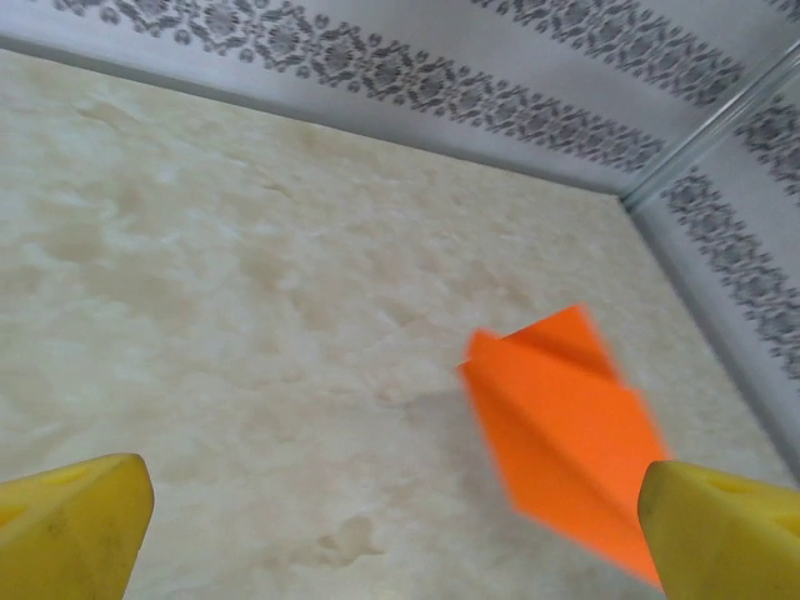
the paper plane at <563, 426> left-right offset from the jaws (cm; use signs: + is right) ... 9.6
forward gap from fingertips along the tool axis to the paper plane at <563, 426> (cm) ... 15.2
